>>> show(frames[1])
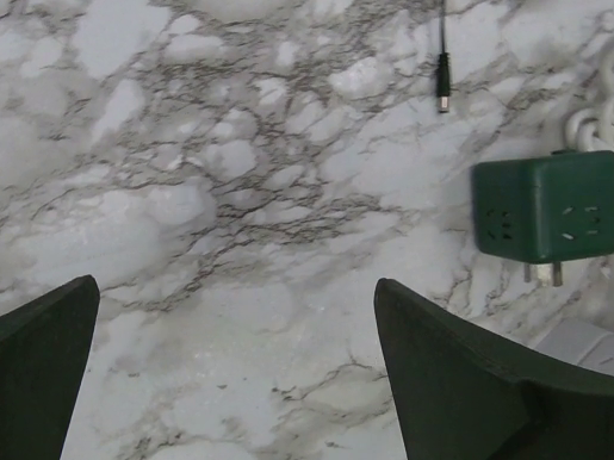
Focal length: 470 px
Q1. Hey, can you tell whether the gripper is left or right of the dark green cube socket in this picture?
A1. left

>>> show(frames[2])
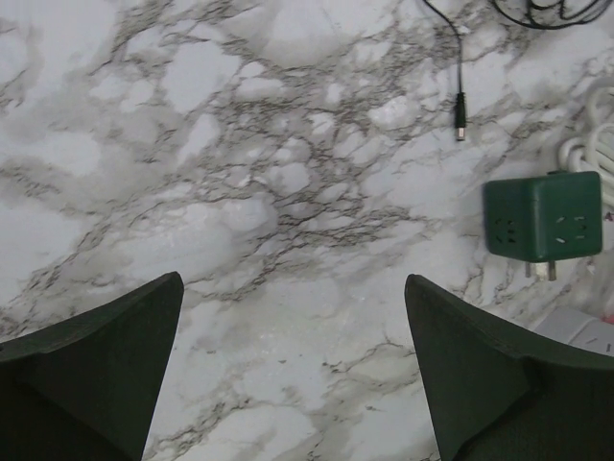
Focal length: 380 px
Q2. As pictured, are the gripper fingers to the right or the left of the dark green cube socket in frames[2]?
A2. left

